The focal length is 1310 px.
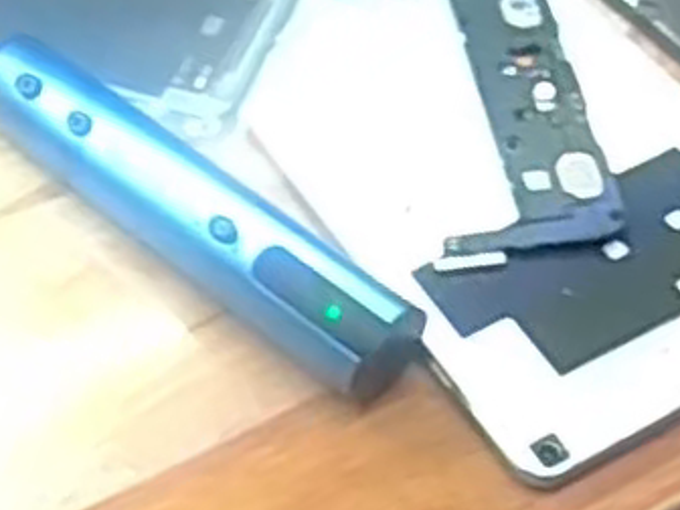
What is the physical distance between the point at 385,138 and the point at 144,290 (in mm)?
89

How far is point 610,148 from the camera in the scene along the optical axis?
40.1 centimetres

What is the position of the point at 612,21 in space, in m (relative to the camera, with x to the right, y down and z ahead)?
(0.086, -0.074, 0.431)

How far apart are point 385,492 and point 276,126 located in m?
0.123

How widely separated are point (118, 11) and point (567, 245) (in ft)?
0.516

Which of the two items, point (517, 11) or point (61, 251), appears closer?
point (61, 251)

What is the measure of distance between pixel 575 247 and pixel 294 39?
0.112 meters

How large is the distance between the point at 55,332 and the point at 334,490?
90 millimetres

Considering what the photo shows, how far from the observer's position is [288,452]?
341 millimetres

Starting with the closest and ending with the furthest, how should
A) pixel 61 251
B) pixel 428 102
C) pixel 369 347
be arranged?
pixel 369 347, pixel 61 251, pixel 428 102

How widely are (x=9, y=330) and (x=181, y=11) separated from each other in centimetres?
12.2

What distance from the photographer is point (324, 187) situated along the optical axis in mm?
390

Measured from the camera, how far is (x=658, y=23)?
43.1 cm

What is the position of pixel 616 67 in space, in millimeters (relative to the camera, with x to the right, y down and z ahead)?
(84, -57, 419)

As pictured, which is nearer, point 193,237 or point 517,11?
point 193,237

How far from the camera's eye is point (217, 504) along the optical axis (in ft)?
1.084

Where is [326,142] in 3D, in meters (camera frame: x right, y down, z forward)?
(-0.004, -0.034, 0.400)

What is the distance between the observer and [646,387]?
35.3cm

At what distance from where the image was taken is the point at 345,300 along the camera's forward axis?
33.9cm

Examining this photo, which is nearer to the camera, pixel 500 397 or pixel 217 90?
pixel 500 397

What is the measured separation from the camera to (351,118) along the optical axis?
40.7cm

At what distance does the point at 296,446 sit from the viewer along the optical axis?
1.122 feet

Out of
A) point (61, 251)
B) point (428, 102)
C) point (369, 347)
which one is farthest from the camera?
point (428, 102)
